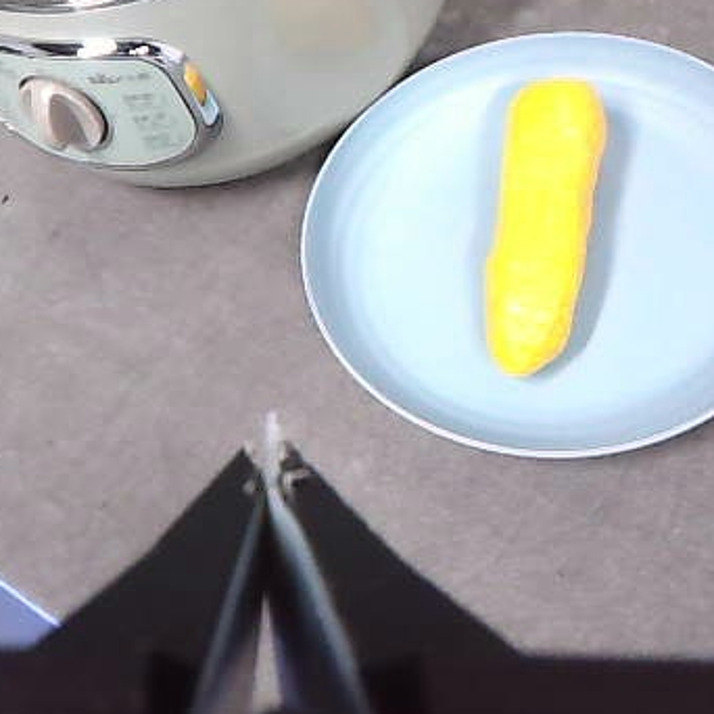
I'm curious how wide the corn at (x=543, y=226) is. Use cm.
Approx. 4 centimetres.
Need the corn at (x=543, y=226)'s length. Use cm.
Approx. 13 centimetres.
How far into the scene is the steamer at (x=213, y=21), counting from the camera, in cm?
Approx. 36 centimetres.
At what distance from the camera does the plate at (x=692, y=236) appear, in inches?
Approx. 15 inches.
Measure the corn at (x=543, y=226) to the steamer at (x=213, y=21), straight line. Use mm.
Approx. 149 millimetres.
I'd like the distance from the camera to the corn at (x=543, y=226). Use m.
Approx. 0.36 metres.
